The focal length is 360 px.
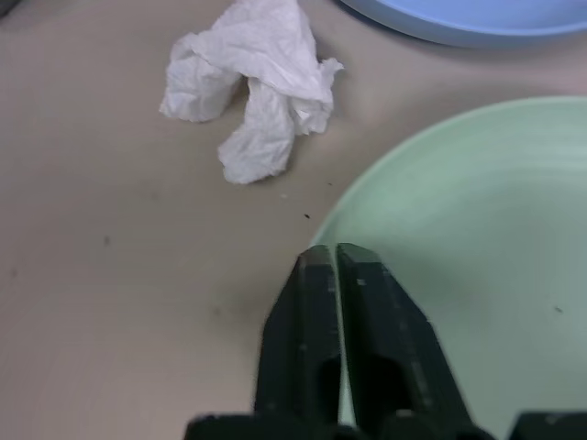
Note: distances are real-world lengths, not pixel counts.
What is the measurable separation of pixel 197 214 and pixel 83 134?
54 millimetres

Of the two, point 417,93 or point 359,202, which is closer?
point 359,202

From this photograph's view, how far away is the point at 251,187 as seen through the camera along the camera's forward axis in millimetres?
131

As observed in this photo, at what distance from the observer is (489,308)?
114mm

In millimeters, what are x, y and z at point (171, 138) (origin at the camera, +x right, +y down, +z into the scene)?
(-44, -30, 134)

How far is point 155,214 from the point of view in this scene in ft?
0.414

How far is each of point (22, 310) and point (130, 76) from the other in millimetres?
92

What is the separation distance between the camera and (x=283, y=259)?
125mm

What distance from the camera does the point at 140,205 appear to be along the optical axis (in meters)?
0.127

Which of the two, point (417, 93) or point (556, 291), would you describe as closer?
point (556, 291)

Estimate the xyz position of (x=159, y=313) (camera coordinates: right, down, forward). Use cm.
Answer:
(-4.2, 3.1, 11.8)

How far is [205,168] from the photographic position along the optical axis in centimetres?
13.2

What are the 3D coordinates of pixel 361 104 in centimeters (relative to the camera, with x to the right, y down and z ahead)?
(2.9, -4.5, 14.2)

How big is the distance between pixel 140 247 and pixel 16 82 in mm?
83

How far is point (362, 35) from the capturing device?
0.149m

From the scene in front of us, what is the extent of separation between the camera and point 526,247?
0.120 m

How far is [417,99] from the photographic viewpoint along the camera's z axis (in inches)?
5.64

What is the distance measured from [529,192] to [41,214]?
169 mm

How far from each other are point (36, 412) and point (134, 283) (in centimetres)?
4.6

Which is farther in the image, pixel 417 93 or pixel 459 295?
pixel 417 93

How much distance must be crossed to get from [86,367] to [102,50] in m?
0.118
